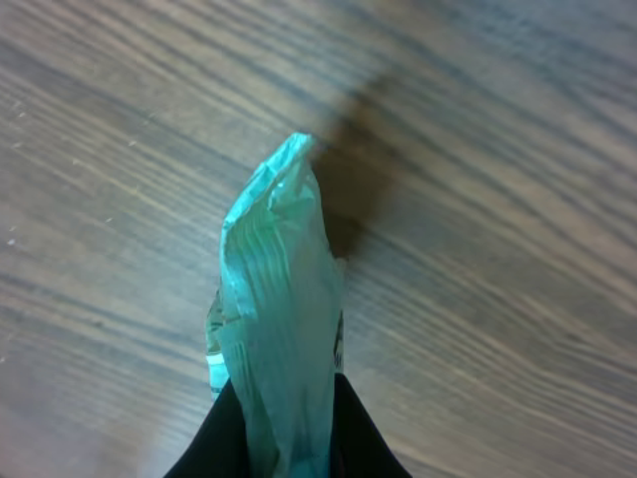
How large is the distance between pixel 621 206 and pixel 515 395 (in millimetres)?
88

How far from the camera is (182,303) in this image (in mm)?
194

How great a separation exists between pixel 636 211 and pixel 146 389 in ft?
0.748

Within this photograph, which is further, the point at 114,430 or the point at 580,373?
the point at 114,430

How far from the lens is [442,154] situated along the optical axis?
147mm

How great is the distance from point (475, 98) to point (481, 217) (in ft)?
0.134

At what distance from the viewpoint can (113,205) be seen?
0.584 ft

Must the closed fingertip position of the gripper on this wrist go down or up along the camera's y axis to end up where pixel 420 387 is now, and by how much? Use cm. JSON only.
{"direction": "down", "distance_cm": 3.1}

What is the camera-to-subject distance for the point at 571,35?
126 millimetres

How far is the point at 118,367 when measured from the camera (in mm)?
219

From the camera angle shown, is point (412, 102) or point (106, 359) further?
point (106, 359)

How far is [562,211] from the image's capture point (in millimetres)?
149

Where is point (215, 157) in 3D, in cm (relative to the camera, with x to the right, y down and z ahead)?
(-3.9, -3.1, 16.1)

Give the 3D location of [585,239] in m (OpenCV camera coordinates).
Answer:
(0.092, 0.000, 0.151)

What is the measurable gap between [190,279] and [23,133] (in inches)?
3.58

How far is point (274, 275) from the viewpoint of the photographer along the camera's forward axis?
3.17 inches

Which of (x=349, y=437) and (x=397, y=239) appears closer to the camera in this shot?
(x=349, y=437)

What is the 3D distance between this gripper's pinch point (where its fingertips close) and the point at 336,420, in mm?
24

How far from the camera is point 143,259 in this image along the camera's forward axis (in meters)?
0.187

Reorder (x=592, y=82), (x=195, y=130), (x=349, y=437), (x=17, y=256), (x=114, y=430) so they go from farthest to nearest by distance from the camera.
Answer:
(x=114, y=430) > (x=17, y=256) > (x=195, y=130) > (x=592, y=82) > (x=349, y=437)

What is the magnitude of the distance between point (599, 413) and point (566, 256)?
0.076 m

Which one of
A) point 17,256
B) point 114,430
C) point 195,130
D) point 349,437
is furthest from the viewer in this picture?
point 114,430

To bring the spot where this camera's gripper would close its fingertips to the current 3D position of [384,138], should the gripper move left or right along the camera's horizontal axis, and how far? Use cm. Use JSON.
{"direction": "right", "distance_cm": 2.6}

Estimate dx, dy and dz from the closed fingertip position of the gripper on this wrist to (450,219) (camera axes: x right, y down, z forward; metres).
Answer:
(0.051, -0.041, 0.061)

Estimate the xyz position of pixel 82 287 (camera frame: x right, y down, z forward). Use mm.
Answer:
(-113, 23, 201)

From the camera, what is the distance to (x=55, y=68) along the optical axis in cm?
15.7

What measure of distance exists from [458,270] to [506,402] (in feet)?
0.224
